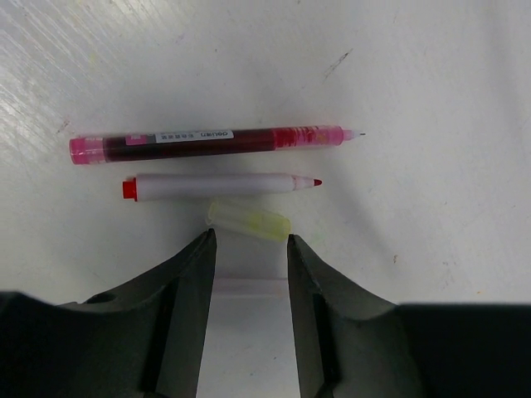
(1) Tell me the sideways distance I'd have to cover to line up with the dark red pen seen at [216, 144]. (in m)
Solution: 0.014 m left
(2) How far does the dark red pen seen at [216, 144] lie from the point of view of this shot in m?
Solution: 0.133 m
